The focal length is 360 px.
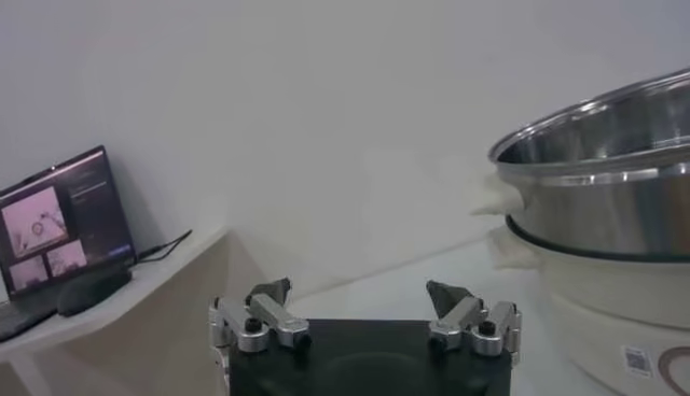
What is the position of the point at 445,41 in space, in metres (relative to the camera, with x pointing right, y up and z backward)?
(0.173, 0.276, -0.617)

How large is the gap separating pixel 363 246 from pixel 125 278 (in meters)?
0.420

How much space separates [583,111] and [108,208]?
84.6cm

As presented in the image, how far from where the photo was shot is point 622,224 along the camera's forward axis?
0.776ft

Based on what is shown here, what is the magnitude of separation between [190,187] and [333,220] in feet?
1.022

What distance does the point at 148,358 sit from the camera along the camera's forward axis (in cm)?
85.9

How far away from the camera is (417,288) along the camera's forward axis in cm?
61.5

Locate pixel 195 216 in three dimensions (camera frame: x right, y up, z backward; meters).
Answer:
(-0.324, -0.037, -0.759)

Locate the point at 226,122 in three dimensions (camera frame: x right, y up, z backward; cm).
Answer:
(-23.8, 15.4, -70.3)

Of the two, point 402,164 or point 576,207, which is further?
point 402,164

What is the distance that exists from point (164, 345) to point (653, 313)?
925 mm

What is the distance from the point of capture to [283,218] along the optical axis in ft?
2.406

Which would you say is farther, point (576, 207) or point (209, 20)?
point (209, 20)

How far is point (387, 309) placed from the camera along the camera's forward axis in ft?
1.936

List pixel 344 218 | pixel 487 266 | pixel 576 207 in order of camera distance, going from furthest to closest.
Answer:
pixel 344 218 > pixel 487 266 > pixel 576 207

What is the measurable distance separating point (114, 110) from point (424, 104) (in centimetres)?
62.8

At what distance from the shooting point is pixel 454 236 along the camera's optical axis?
0.696 metres

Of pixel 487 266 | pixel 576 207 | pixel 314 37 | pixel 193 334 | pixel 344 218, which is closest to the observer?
pixel 576 207

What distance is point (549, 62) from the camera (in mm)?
600

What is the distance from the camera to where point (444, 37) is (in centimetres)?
61.6

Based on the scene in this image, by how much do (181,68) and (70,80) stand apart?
25.0cm

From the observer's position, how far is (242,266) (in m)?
0.770

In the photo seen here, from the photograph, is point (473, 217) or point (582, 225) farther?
point (473, 217)
